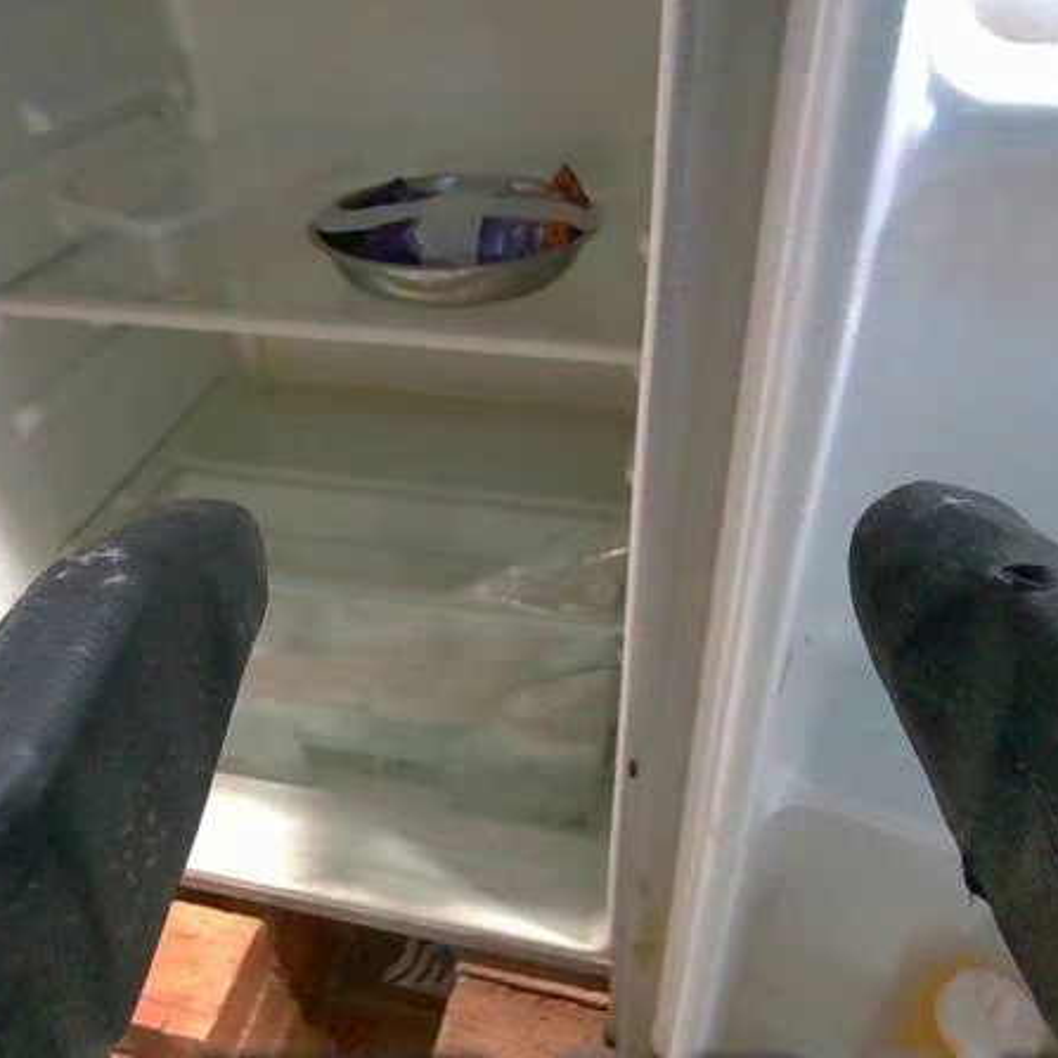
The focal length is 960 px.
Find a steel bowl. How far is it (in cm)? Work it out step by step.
Position in the image: (448, 237)
Edge pixels: (319, 248), (595, 230)
Apparent span = √((595 - 319)² + (248 - 230)²) = 277 px
Physical span ≈ 14.6 cm
Depth = focal length · physical span / apparent span = 960 · 14.6 / 277 = 50.6 cm
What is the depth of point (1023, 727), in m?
0.073
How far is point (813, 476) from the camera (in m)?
0.211
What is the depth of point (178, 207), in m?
0.515
